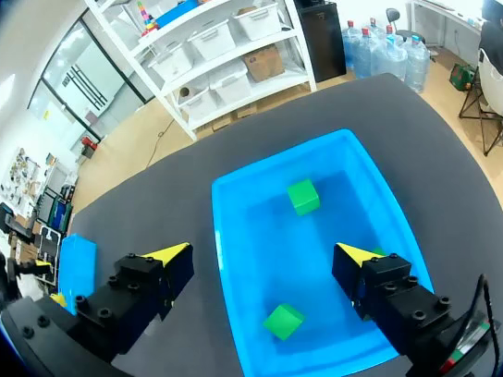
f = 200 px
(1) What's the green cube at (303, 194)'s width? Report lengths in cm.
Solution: Looks like 2.9cm.
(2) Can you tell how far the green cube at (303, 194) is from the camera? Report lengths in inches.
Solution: 8.6in, roughly.
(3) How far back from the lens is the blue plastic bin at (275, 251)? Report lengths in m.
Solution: Around 0.221m.
